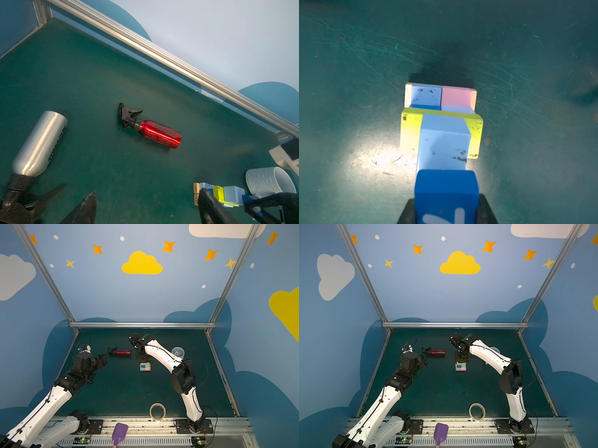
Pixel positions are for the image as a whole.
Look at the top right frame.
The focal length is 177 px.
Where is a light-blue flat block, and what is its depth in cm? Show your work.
Pixel: (426, 95)
Endpoints: (411, 94), (441, 95)
Apparent span = √((441 − 411)² + (95 − 94)²) = 30 px
Physical span ≈ 2.8 cm
Distance = focal length × physical span ÷ apparent span = 177 × 2.8 ÷ 30 = 16.5 cm
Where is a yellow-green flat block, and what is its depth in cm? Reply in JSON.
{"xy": [409, 132], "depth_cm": 13.0}
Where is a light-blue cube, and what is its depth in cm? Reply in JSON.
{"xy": [443, 147], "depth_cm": 10.1}
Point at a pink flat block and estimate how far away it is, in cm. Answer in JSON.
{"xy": [458, 96], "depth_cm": 17.1}
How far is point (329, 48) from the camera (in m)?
0.187
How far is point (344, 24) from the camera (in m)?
0.182
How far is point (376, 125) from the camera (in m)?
0.207
